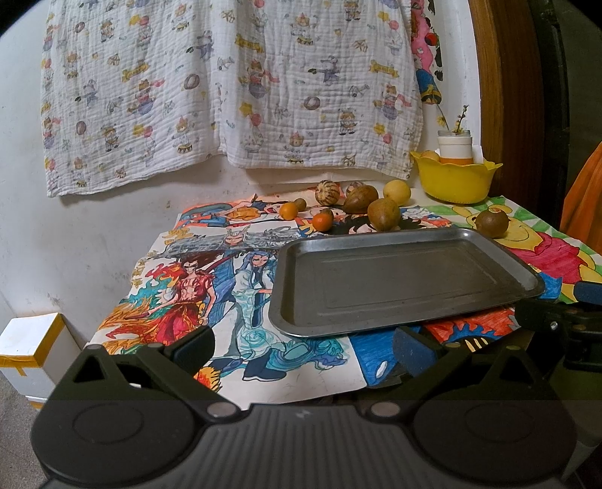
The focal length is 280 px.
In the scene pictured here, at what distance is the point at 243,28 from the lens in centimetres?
41.1

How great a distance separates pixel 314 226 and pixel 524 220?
0.440 m

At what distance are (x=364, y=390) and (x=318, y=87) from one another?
57.4 centimetres

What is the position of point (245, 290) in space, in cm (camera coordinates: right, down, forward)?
(-6.9, 3.4, 31.7)

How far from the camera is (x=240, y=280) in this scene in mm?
335

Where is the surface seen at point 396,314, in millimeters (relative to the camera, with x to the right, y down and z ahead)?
(88, 52, 255)

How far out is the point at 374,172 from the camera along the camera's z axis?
2.104 feet

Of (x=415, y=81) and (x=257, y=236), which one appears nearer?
(x=257, y=236)

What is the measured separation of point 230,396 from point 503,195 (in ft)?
2.414

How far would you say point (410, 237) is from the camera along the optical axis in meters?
0.388

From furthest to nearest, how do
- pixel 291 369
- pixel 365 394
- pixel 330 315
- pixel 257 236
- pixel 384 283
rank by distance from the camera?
pixel 257 236 > pixel 384 283 > pixel 330 315 > pixel 291 369 > pixel 365 394

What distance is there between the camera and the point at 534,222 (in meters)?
0.426

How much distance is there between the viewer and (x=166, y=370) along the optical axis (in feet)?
0.247

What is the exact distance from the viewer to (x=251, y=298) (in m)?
0.304

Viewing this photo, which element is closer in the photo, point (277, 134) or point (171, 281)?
point (171, 281)

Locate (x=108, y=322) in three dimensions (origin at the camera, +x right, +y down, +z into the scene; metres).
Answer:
(-0.212, 0.067, 0.242)

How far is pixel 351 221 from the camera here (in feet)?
1.601

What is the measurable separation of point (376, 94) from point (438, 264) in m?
0.430

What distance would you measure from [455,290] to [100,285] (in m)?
0.854

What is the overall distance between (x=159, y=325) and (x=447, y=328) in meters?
0.287

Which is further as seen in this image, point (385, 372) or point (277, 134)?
point (277, 134)

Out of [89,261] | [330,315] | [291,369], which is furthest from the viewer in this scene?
[89,261]

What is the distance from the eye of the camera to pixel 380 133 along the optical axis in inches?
22.61
